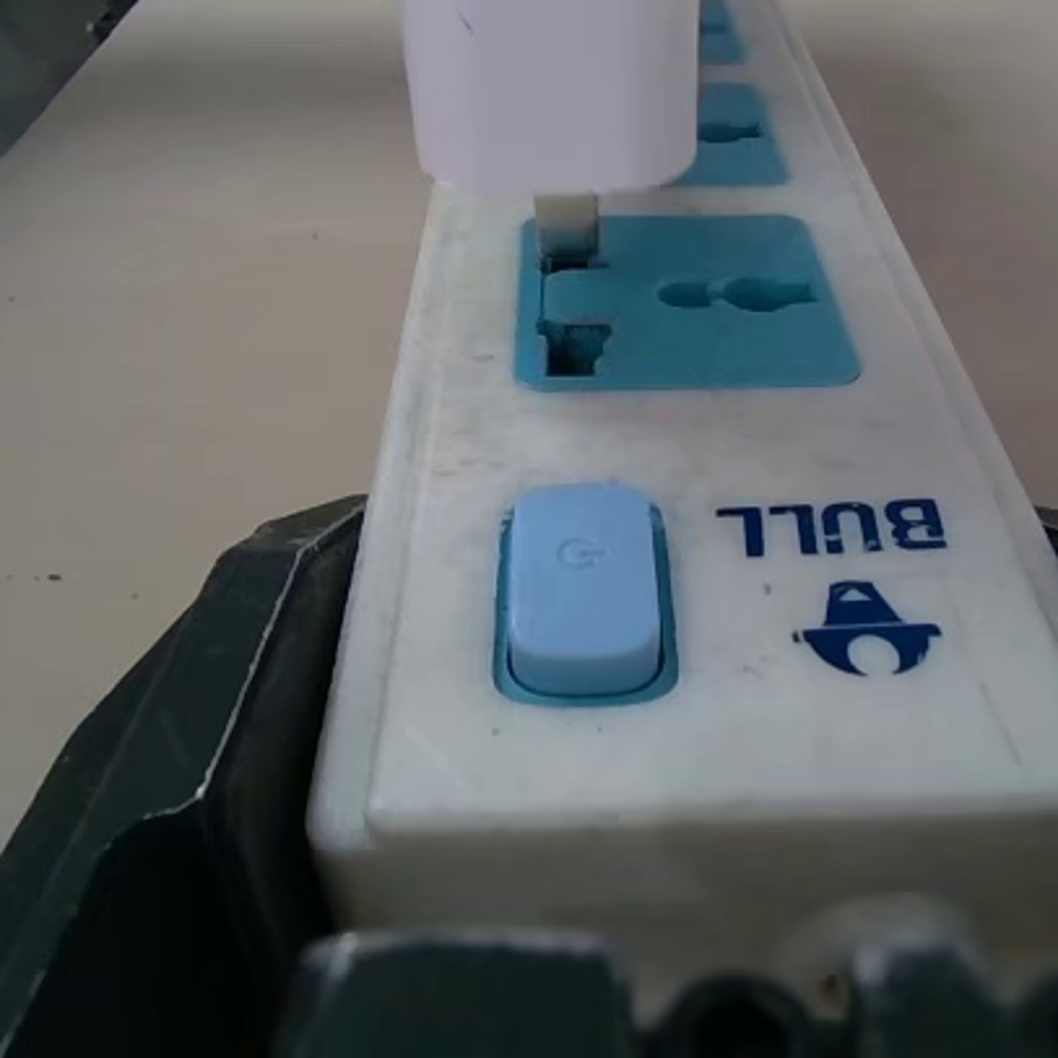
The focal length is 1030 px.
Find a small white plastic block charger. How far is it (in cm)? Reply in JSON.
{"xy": [541, 6], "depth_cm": 7.2}
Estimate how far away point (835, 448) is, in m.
0.083
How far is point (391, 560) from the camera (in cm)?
7.6
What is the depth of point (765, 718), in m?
0.066
